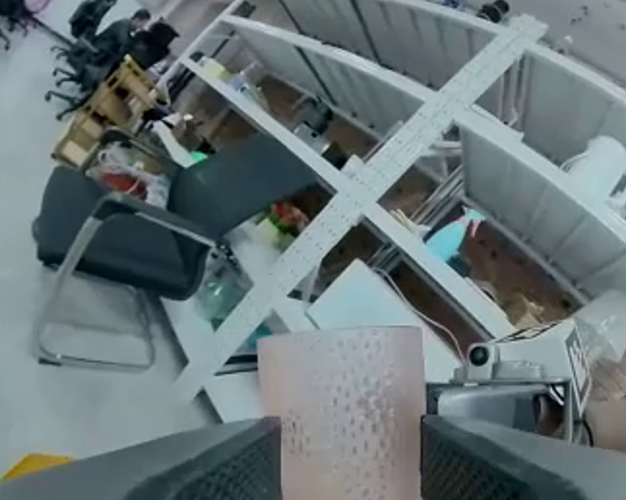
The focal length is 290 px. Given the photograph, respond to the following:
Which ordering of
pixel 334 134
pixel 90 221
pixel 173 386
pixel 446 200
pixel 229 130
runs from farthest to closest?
1. pixel 229 130
2. pixel 334 134
3. pixel 446 200
4. pixel 173 386
5. pixel 90 221

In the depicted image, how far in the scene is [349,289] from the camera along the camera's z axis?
0.910 meters

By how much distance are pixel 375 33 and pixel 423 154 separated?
47.99 inches

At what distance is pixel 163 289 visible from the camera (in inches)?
34.67

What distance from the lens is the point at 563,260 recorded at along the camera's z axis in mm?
958

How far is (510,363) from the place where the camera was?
18.4cm

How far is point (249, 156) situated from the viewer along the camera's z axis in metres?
1.121

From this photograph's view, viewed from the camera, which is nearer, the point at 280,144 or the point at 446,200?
the point at 280,144

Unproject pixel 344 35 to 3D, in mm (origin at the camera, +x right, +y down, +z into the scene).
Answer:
(184, -1553, 1878)

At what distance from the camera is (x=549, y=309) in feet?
3.507

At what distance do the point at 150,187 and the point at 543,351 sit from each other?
1.563 m

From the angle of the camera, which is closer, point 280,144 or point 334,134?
point 280,144

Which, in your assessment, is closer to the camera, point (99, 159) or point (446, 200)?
point (99, 159)

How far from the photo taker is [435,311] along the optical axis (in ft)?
4.238

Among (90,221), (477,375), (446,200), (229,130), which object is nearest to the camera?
(477,375)

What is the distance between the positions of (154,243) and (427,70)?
167.3 cm

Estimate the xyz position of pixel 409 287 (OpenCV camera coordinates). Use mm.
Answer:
(476, 185, 1380)

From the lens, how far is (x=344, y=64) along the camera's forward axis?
3.819 feet

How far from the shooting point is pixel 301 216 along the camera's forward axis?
4.881 feet

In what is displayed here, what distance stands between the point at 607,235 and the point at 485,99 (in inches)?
39.60

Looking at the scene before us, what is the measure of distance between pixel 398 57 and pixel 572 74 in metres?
1.161

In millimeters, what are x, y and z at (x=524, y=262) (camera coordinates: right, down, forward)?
(997, 46, 1178)

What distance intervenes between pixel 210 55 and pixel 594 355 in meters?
3.006
